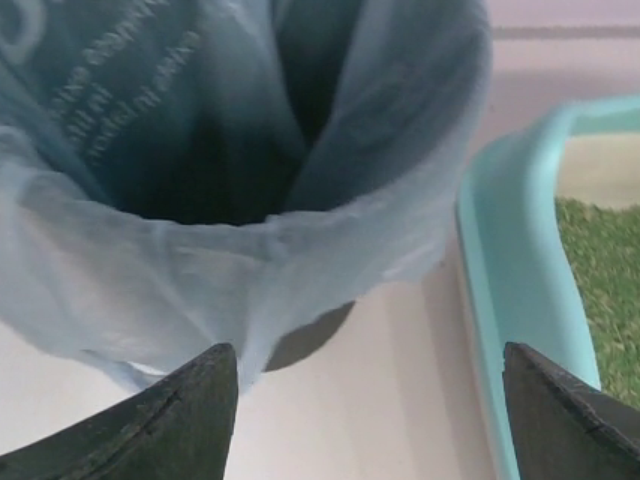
What distance separates the point at (x=282, y=108) from the camera, in metres? Round it. Digits only. Answer: 0.40
The point at (x=29, y=272) and the blue bag at (x=194, y=119): which is further from the camera? Answer: blue bag at (x=194, y=119)
Find the depth of the point at (x=631, y=432). I need it in metres. Round it. Digits only. Answer: 0.08
Does the point at (x=11, y=336) or the point at (x=328, y=302) sit farther from the camera? Answer: point at (x=11, y=336)
i need the depth for the point at (x=604, y=333)
I need it in metres. Round it. Digits only. Answer: 0.48
Say how far the blue bag at (x=194, y=119) is from the point at (x=29, y=272). I need it in metres. Round it. Digits only. Answer: 0.20
Along the viewing direction, how far away is the point at (x=399, y=186), in metres? Round it. Digits only. Answer: 0.22
what's the real distance the point at (x=282, y=108) to the point at (x=399, y=186)
I need it in metres. Round it. Digits only. Answer: 0.20
